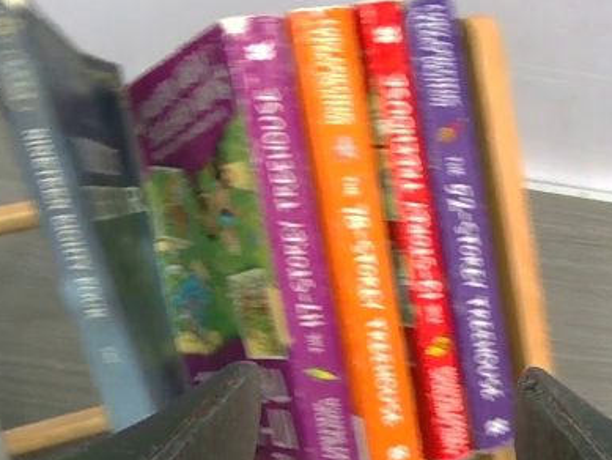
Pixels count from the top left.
How far back from the lens is the surface at (329, 120)? Give it in mm. Leave out the unit.
271
The surface at (499, 323) is it farther from camera than the surface at (16, 40)? True or false?
true
How distant is the surface at (134, 307) from the surface at (178, 19)? Give it in mm. Leave out the unit.
330
please estimate depth for the surface at (134, 307)
Give it in mm. Leave out the unit.
273
Between the surface at (16, 40) and the surface at (439, 139), what's the distance? Give it in mm. Leave out the unit.
152
What's the distance to the surface at (178, 19) from the camera position? Give it in mm. Leave out the unit.
543
